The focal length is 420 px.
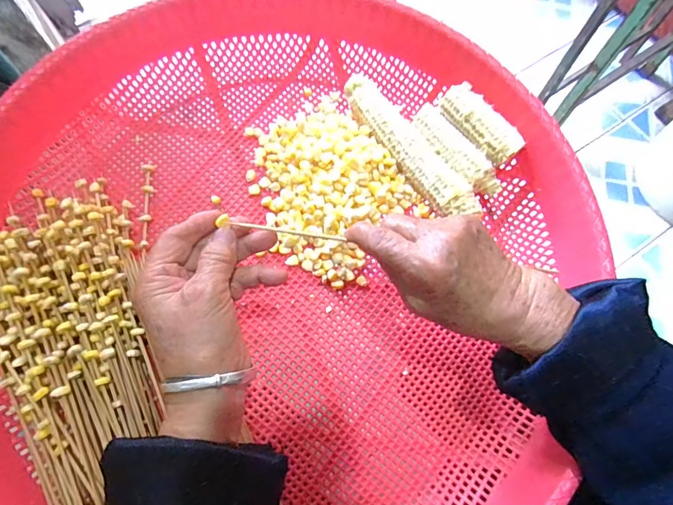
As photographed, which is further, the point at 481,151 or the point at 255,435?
the point at 481,151

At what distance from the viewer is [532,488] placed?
299 mm

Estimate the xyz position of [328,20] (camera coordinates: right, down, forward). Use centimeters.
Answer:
(-0.8, -22.5, 40.5)

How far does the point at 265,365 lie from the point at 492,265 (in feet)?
0.651

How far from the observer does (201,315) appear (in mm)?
238

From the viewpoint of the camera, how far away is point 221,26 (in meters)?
0.402

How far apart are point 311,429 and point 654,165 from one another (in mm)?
914

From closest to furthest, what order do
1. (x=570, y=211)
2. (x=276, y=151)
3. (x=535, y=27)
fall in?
1. (x=570, y=211)
2. (x=276, y=151)
3. (x=535, y=27)

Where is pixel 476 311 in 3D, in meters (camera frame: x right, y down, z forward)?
(0.087, 0.037, 0.260)

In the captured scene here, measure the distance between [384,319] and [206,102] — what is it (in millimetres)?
274

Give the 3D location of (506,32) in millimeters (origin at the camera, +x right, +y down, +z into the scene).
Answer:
(491, -633, 1207)

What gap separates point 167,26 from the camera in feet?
1.263

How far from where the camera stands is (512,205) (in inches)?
15.66

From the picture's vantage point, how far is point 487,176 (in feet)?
1.226

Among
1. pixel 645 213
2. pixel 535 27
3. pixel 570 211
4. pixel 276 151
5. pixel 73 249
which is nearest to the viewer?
pixel 73 249

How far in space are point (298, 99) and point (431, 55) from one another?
0.134 meters

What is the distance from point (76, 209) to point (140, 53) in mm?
164

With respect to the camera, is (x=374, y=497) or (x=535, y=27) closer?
(x=374, y=497)

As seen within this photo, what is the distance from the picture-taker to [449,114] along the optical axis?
38.4 centimetres

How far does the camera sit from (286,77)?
0.428 m

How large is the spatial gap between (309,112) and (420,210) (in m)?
0.147

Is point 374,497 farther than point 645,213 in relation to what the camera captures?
No

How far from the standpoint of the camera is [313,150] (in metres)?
0.381
